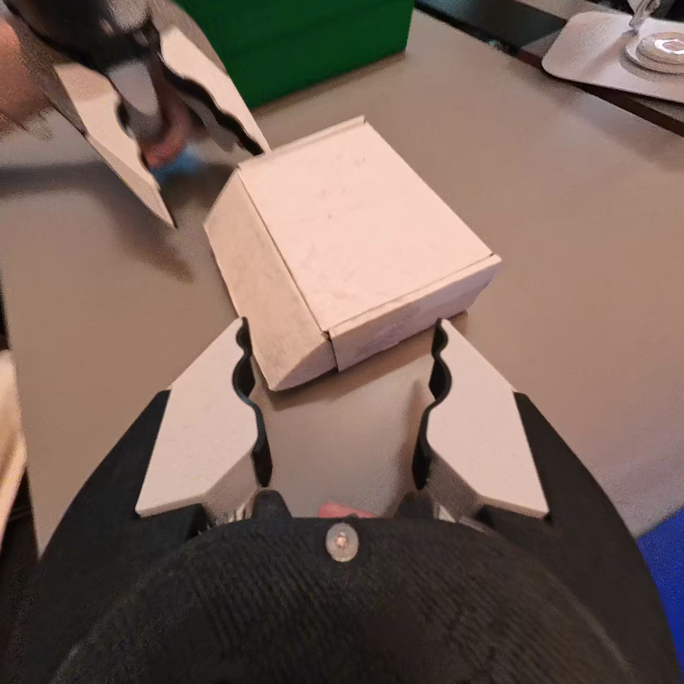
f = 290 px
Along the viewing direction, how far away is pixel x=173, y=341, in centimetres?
21.1 centimetres
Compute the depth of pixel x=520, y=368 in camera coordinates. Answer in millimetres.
185 millimetres
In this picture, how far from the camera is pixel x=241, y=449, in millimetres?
69 millimetres
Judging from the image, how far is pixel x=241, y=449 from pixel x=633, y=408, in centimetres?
22.1 centimetres
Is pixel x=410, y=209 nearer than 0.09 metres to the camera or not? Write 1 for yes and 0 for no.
0
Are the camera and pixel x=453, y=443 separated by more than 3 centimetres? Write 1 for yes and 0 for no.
1
